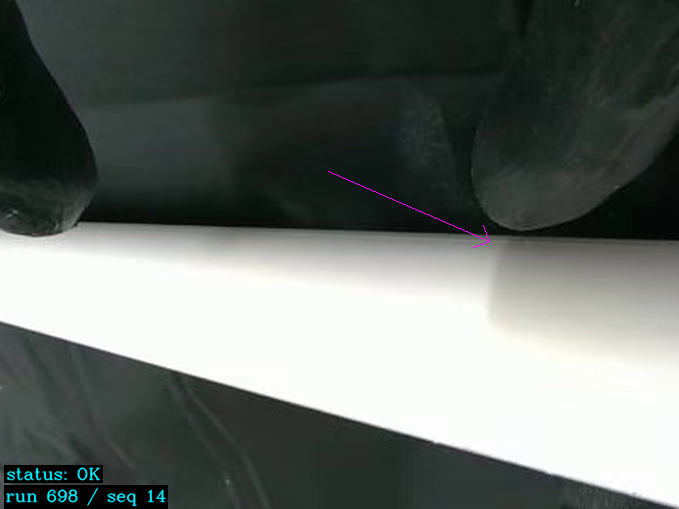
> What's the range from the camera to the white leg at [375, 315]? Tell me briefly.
Looks like 109 mm.
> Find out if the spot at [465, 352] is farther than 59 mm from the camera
Yes
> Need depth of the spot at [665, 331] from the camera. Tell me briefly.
Maybe 88 mm.
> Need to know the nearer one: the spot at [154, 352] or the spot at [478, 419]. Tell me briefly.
The spot at [478, 419] is nearer the lens.
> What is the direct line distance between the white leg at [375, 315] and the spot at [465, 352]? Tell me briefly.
The distance is about 17 mm.
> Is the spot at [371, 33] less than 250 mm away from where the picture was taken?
Yes
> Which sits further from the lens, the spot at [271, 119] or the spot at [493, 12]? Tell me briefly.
Probably the spot at [271, 119].
